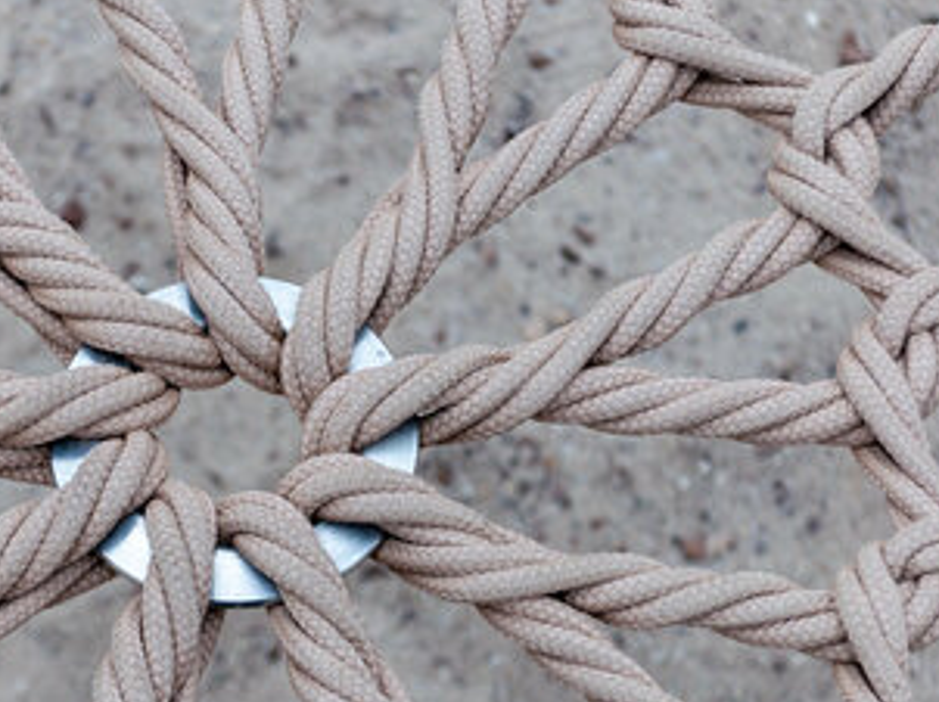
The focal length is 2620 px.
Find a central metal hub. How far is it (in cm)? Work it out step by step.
Pixel: (225, 557)
Opposite edges: (104, 542), (415, 420)
Size in the image = sqrt((415 - 104)**2 + (542 - 420)**2) = 334 px
Physical size ~ 11.0 cm
Distance from the camera = focal length * physical size / size in the image = 2620 * 11.0 / 334 = 86.3 cm
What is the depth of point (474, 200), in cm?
87.7
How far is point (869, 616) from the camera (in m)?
0.85
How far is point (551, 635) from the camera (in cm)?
84.8
